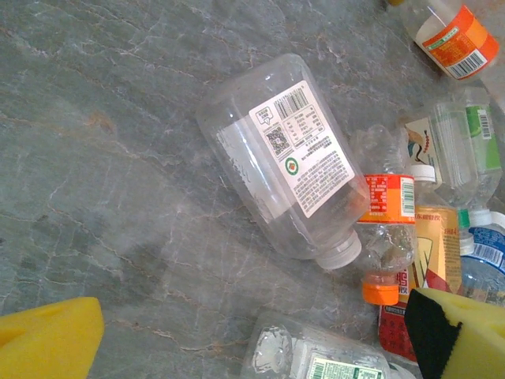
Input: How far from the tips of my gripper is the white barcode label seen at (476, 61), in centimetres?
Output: 43.7 cm from the fingertips.
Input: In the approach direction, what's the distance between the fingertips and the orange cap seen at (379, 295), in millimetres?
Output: The orange cap seen at (379, 295): 133 mm.
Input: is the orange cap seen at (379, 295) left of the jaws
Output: No
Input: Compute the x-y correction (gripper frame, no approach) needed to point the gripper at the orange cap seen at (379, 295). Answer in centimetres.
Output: It's 11.0 cm right and 12.6 cm down in the gripper's frame.
